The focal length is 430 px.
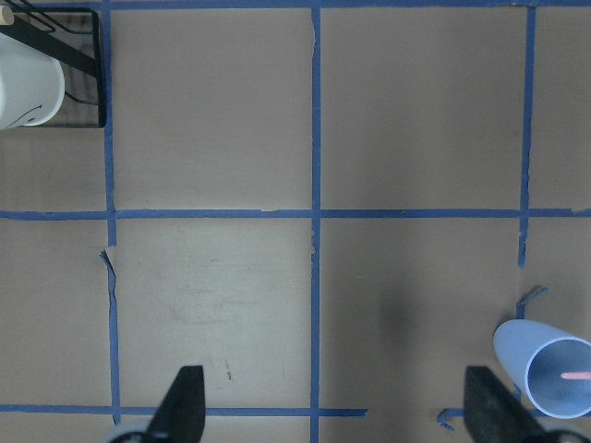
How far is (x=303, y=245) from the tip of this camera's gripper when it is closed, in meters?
0.345

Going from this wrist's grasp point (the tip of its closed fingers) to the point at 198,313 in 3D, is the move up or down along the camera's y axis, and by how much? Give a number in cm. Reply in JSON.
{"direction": "down", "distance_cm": 5.2}

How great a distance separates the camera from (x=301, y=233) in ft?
1.651

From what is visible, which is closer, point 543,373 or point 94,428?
point 543,373

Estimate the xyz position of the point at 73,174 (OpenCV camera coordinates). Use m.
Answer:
(-0.267, -0.054, 0.503)

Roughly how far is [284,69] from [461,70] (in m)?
0.202

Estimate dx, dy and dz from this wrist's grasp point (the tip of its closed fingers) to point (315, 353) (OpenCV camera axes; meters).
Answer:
(0.007, 0.100, 0.351)

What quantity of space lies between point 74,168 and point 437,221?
43.1 cm

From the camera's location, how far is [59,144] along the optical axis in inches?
19.72

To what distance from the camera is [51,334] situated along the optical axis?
51.6 cm

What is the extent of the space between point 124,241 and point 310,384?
0.922 feet

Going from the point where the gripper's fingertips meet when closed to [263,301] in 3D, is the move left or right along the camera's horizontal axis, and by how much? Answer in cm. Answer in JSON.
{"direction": "left", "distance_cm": 5.5}

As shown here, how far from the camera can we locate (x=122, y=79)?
1.624 ft

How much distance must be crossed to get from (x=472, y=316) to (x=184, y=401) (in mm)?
456

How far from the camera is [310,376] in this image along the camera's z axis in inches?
20.23

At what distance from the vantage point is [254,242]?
0.505m

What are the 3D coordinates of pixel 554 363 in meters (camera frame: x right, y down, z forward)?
(0.284, 0.159, 0.474)

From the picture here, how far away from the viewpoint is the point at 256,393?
516 mm

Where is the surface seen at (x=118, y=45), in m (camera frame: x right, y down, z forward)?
(-0.209, -0.203, 0.492)

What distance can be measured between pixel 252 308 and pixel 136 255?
15.2 centimetres

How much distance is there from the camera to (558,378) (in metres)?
0.464

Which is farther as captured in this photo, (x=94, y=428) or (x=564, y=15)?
(x=94, y=428)

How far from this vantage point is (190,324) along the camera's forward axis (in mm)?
513

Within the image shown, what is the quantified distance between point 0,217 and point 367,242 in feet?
1.432
